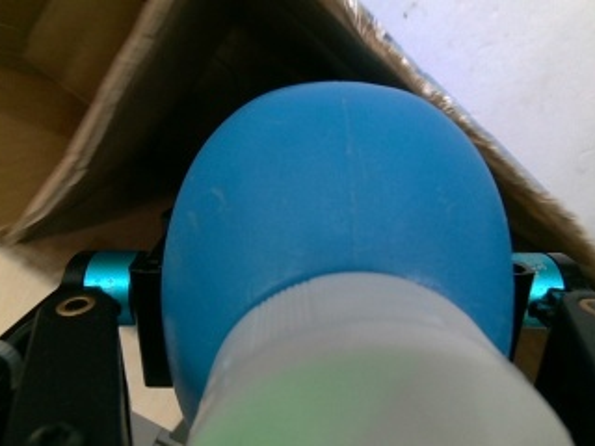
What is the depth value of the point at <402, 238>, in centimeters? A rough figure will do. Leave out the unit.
8
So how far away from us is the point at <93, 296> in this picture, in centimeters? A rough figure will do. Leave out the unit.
8
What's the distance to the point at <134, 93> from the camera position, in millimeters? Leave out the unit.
101
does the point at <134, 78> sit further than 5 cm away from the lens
Yep
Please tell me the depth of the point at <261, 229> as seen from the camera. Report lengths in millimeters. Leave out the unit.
82
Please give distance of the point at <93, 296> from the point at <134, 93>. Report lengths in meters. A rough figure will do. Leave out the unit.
0.05
